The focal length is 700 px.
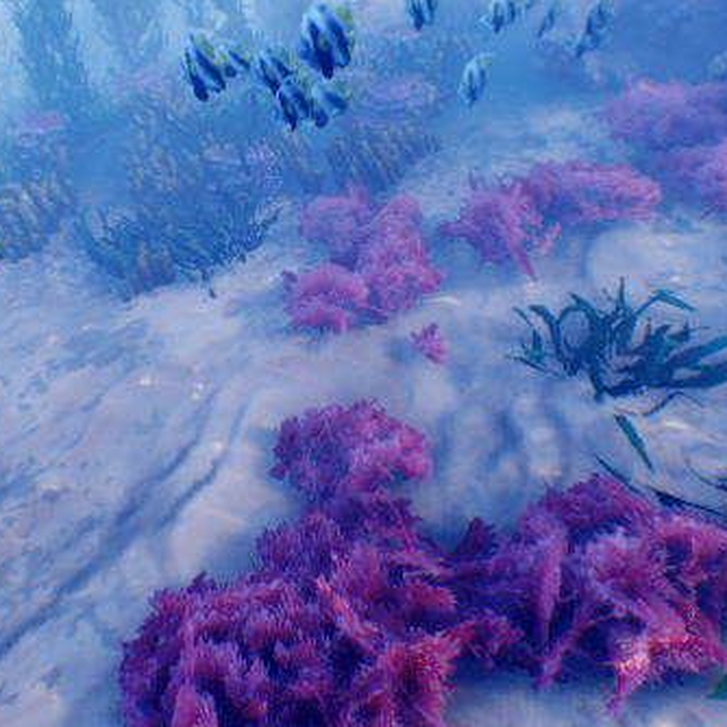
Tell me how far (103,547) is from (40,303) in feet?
16.5

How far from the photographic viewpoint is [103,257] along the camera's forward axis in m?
9.88

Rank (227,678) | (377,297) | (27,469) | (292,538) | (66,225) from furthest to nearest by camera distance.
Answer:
(66,225)
(377,297)
(27,469)
(292,538)
(227,678)

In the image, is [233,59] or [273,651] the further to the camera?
[233,59]

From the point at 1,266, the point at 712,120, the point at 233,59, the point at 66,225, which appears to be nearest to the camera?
the point at 233,59

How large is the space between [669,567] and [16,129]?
11745 millimetres

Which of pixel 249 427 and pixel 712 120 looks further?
pixel 712 120

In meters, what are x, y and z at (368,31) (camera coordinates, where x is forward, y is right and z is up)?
(14.26, 0.13, 7.24)

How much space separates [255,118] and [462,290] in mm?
5706

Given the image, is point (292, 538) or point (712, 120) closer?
point (292, 538)

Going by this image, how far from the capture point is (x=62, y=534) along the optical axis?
18.8ft

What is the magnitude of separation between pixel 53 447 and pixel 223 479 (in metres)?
1.87

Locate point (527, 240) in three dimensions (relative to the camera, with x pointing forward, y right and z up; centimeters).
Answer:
(818, 186, 147)

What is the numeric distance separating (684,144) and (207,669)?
7761mm

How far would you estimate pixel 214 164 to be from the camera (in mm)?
10615

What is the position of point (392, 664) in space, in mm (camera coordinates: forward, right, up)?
(4044, 121, -1531)

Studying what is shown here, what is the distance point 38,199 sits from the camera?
1043 cm

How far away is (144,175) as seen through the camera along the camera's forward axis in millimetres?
10844

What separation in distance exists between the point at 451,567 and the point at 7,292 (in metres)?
7.67

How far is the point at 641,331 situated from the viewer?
23.0ft

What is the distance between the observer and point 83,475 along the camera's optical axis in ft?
20.9

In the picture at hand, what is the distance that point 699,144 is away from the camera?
27.0 ft

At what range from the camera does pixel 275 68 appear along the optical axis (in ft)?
16.9
